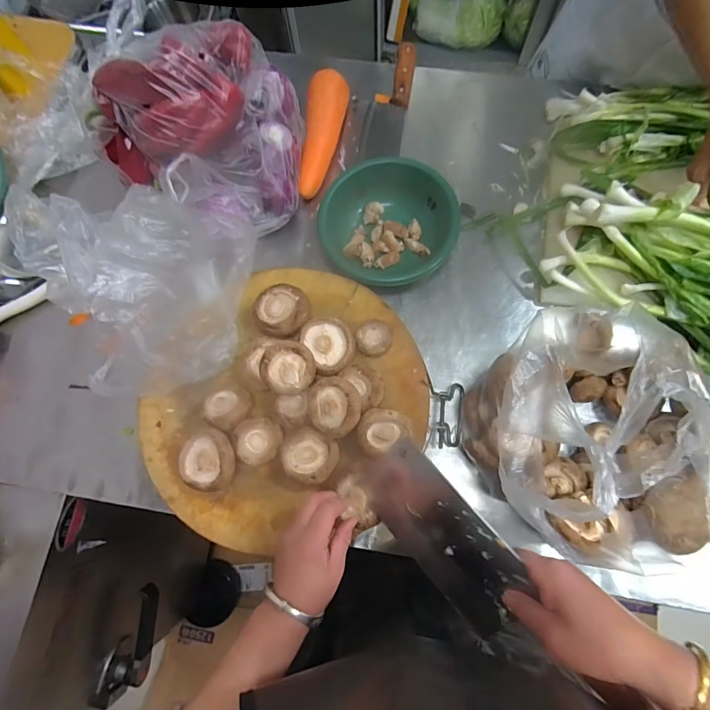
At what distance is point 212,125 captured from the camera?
56.1 cm

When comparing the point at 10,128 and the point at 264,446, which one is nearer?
the point at 264,446

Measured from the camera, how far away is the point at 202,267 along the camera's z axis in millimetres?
465

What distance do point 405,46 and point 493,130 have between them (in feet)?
0.691

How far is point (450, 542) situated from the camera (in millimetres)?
372

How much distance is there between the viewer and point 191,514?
467 mm

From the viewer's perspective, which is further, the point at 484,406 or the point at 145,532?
the point at 145,532

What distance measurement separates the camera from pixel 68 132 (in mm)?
672

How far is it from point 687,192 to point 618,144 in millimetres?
159

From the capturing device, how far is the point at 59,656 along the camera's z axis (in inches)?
23.39

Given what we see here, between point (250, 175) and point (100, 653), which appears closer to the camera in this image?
point (250, 175)

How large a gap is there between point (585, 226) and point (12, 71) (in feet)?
3.047

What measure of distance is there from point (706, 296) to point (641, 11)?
0.421 meters

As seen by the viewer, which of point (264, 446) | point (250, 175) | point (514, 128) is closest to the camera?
point (264, 446)

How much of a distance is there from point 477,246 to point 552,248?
11.1cm

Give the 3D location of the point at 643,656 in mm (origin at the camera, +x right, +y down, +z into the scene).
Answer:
(199, 208, 259)

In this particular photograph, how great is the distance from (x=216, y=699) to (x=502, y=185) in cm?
73.4

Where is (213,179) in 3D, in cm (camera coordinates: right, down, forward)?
(-19.0, -23.5, 53.3)

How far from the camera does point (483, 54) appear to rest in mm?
1533

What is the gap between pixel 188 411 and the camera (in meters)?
0.507

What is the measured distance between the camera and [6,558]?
54.8 cm

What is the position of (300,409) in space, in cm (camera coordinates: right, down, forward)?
(-6.5, 6.7, 47.3)

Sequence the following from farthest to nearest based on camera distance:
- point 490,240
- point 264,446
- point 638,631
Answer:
point 490,240, point 264,446, point 638,631
